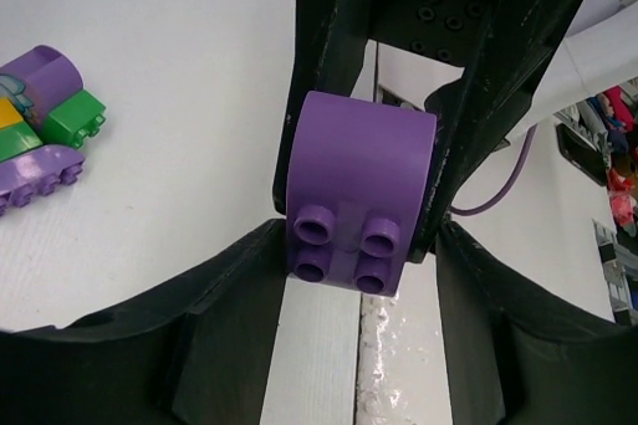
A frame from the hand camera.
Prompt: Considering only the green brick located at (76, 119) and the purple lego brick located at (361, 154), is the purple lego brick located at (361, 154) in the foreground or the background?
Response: the foreground

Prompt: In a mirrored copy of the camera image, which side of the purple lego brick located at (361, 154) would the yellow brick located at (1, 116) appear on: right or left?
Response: right

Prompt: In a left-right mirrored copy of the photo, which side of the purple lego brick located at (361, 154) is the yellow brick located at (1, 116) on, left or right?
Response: right

